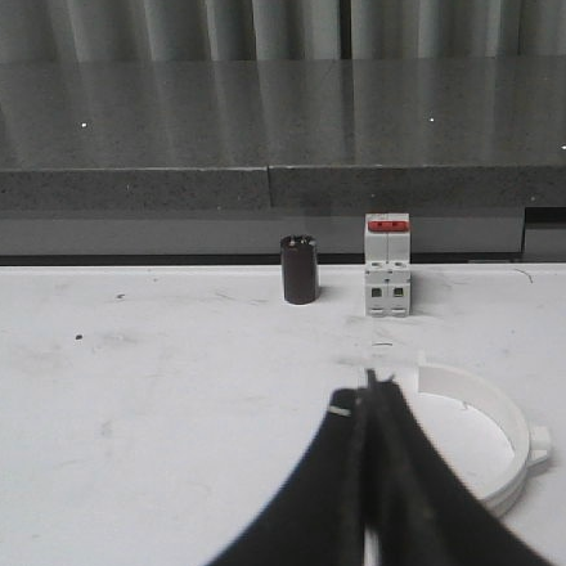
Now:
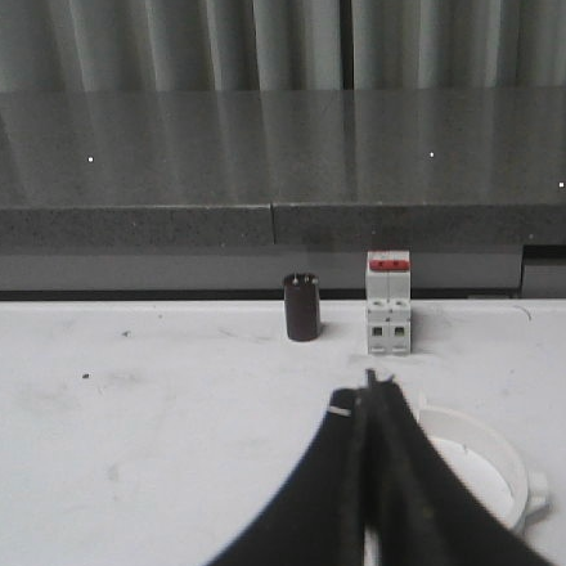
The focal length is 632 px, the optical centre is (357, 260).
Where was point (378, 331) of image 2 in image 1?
[377, 292]
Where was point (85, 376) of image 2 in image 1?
[78, 337]
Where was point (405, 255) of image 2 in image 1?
[405, 216]
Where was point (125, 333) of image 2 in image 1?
[119, 296]
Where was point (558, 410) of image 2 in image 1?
[560, 369]
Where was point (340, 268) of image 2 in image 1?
[338, 232]
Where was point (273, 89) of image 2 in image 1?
[270, 59]
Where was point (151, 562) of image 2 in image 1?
[144, 515]
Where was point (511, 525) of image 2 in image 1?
[512, 477]
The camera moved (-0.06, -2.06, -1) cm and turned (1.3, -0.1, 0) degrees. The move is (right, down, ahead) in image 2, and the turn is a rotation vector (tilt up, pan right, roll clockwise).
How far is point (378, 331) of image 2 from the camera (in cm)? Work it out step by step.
Match in image 1: (377, 292)
Lens distortion: small
With the camera's turn undone = (377, 292) rotated by (-1.3, 0.1, 0) degrees = (378, 306)
Shift in y = 306 - 331 = -25 px
Pixels from centre = 306 - 260 = 46 px
Depth = (focal length * move down - pixels from centre * move ahead) / shift = (632 * (-2.06) - 46 * (-1)) / (-25) = (-1301.92 - (-46)) / (-25) = -1255.92 / (-25) = 50.2 cm
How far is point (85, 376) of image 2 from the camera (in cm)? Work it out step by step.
Match in image 1: (78, 337)
Lens distortion: small
With the camera's turn undone = (78, 337) rotated by (-1.3, 0.1, 0) degrees = (78, 352)
Shift in y = 352 - 376 = -24 px
Pixels from centre = 352 - 260 = 92 px
Depth = (focal length * move down - pixels from centre * move ahead) / shift = (632 * (-2.06) - 92 * (-1)) / (-24) = (-1301.92 - (-92)) / (-24) = -1209.92 / (-24) = 50.4 cm
